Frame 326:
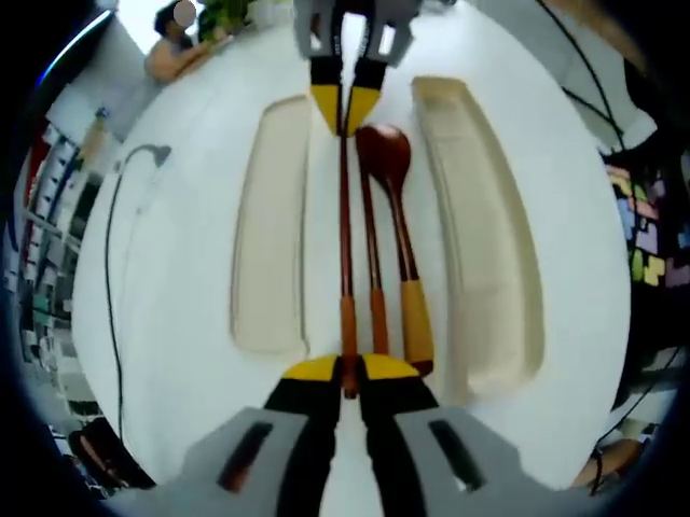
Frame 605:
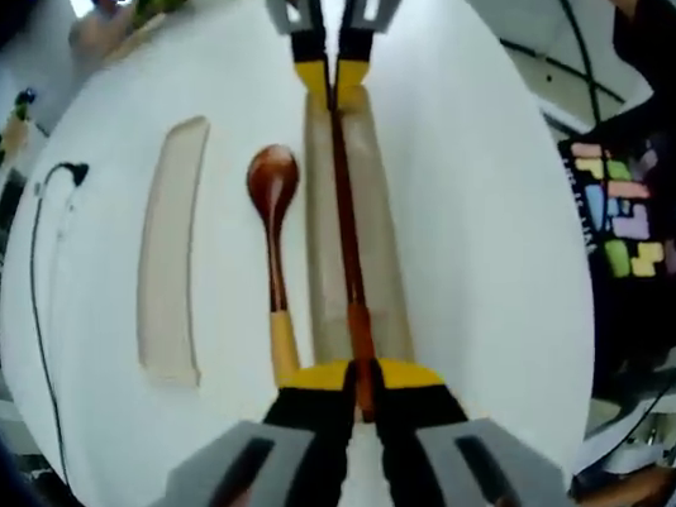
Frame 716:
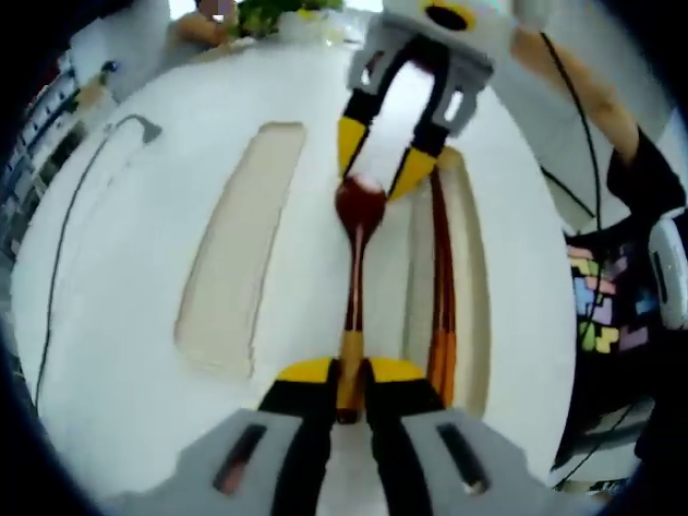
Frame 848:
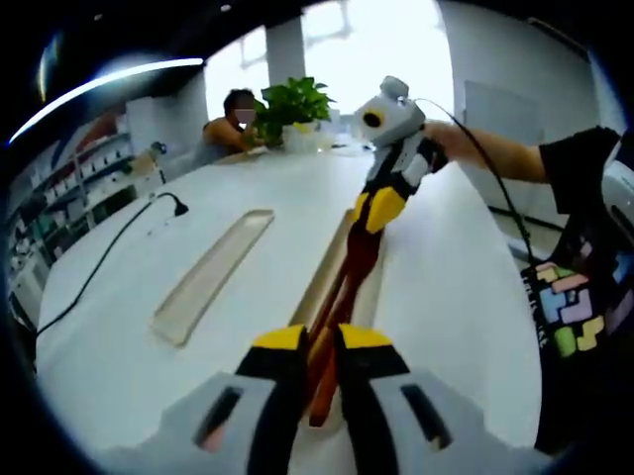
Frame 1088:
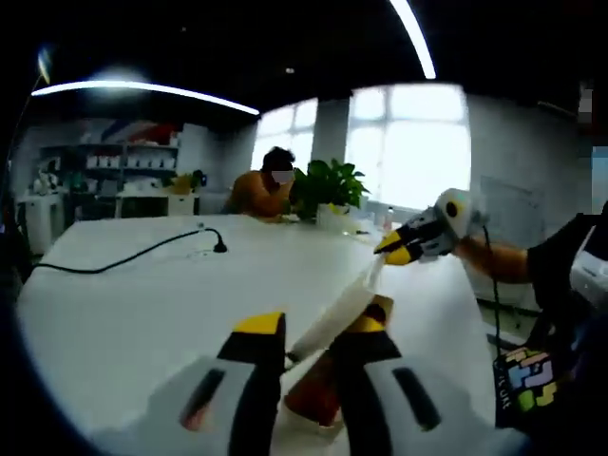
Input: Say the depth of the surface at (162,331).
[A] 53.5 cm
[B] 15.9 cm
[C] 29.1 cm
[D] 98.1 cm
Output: B
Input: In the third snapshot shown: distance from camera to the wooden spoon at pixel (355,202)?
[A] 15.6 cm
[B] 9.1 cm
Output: A
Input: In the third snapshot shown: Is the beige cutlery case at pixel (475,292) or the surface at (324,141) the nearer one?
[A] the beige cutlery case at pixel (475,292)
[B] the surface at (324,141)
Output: A
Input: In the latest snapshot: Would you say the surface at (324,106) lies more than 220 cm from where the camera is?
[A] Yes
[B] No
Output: A
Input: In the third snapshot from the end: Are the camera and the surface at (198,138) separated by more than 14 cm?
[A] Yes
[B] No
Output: A
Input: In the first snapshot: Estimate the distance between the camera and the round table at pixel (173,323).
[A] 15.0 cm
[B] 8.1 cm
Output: A
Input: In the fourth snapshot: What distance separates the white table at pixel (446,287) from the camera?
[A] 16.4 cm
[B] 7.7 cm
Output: A
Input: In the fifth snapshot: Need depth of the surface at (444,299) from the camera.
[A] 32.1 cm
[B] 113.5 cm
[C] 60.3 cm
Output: A
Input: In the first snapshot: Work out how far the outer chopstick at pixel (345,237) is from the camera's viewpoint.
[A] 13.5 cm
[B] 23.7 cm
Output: A
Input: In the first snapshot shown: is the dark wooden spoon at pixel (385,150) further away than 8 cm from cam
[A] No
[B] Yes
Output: B
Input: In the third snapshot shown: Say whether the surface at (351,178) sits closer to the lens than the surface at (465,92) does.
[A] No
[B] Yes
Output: A
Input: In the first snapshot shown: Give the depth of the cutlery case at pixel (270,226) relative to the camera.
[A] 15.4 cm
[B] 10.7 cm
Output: A
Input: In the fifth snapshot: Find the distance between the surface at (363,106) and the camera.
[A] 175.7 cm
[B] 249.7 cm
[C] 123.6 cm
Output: B
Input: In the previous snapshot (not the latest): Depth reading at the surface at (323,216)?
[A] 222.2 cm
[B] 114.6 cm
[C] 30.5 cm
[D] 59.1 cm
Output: C
